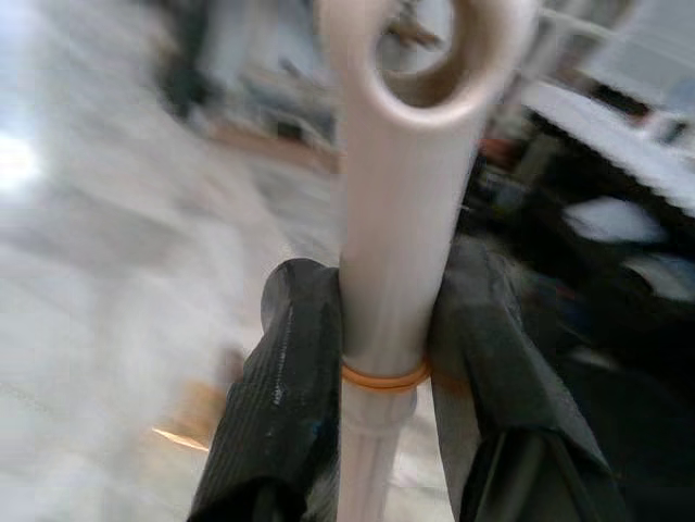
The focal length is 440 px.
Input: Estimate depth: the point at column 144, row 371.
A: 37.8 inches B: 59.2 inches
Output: A: 37.8 inches
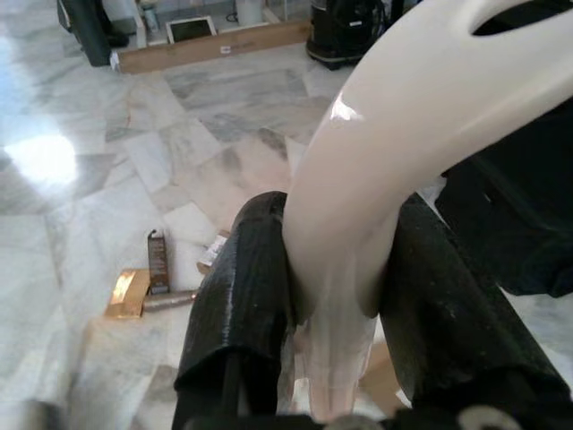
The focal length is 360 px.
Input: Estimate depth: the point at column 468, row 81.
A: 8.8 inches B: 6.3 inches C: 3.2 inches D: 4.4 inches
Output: C: 3.2 inches
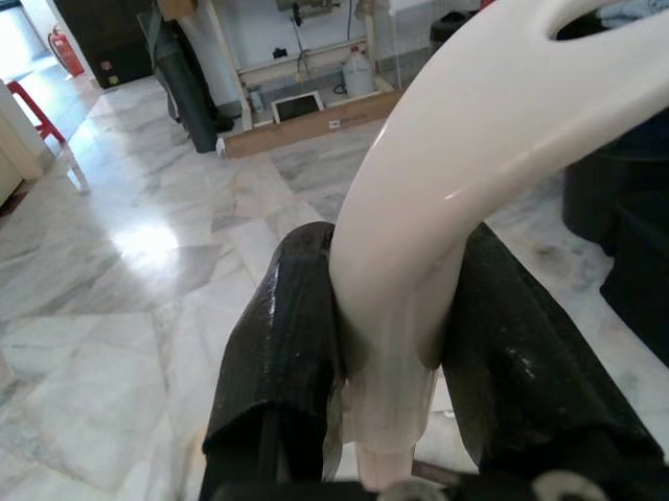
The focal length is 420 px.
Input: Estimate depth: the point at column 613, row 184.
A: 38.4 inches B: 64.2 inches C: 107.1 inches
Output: A: 38.4 inches
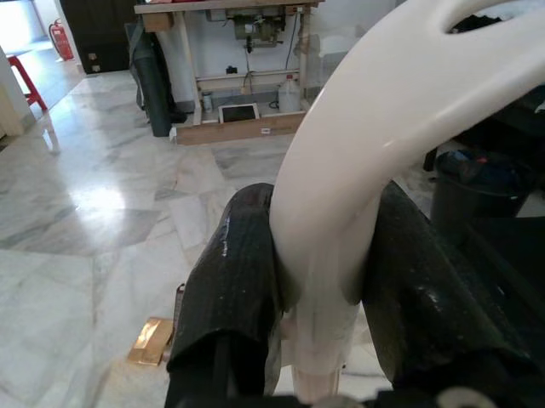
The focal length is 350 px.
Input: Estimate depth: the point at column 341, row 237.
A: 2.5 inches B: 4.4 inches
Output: A: 2.5 inches
